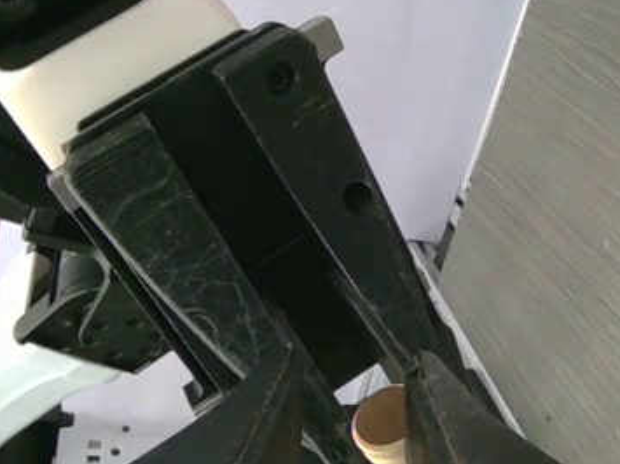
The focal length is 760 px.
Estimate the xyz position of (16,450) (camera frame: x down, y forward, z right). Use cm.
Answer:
(13.8, 48.0, -18.3)

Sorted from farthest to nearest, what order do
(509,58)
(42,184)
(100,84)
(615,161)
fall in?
(509,58), (615,161), (42,184), (100,84)

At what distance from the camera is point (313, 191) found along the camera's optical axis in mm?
172

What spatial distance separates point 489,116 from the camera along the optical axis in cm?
71.1

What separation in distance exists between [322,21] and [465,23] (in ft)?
1.881

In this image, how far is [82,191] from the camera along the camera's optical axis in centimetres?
16.4

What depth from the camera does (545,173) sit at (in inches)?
23.28

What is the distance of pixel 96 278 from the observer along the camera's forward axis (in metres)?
0.303

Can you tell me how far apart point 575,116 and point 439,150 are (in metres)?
0.239

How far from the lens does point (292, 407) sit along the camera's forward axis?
0.122 m

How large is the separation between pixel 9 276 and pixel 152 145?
21.7 centimetres

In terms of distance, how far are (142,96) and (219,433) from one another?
0.340 feet

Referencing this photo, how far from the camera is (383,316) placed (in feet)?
0.547

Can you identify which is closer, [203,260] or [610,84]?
[203,260]

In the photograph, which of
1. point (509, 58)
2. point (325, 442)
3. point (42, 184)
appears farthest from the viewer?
point (509, 58)

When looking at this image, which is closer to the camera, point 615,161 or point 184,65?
point 184,65

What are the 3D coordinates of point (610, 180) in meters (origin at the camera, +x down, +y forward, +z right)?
(-0.036, 0.510, 0.208)

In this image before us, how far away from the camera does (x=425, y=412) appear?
0.103 metres

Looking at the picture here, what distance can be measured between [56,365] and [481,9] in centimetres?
54.2

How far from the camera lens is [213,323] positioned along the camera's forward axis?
167 mm

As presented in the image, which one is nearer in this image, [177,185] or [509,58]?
[177,185]

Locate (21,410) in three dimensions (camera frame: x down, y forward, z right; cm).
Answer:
(8.9, 38.0, -14.2)

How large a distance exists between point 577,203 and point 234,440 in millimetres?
502
